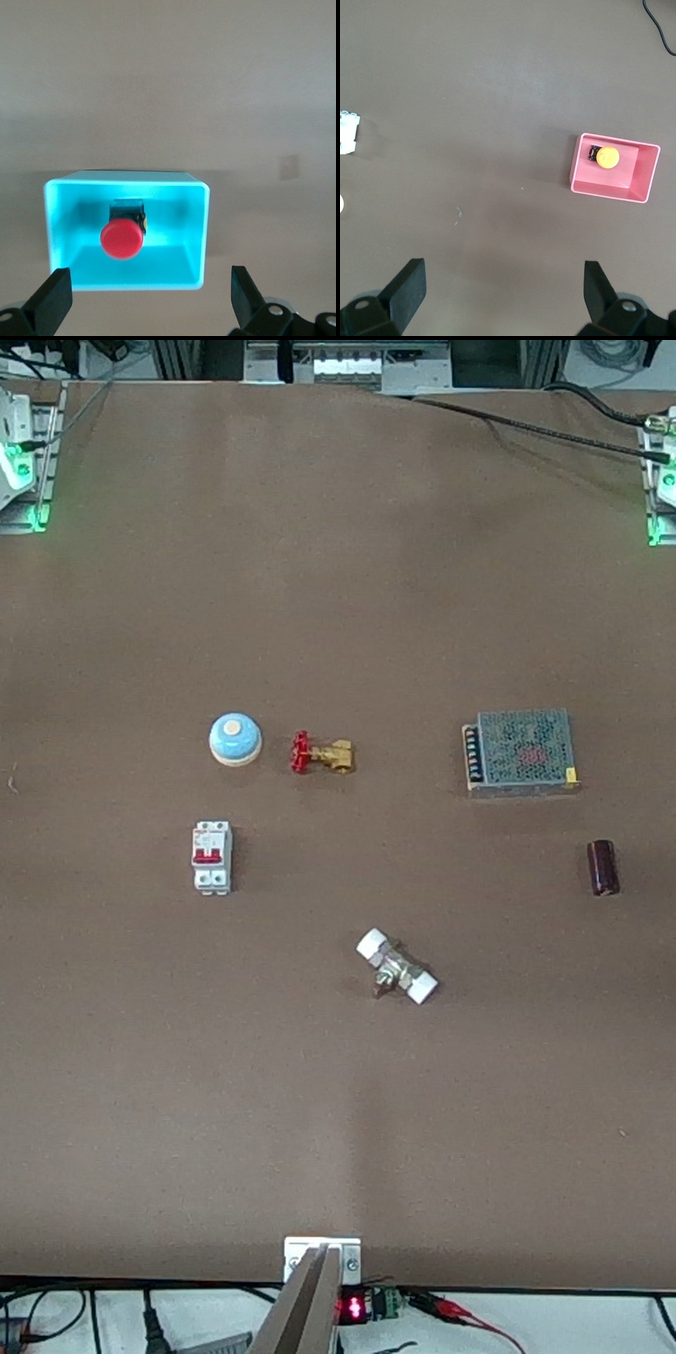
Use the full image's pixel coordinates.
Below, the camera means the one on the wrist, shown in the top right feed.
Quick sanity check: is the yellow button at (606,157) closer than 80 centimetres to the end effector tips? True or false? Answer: true
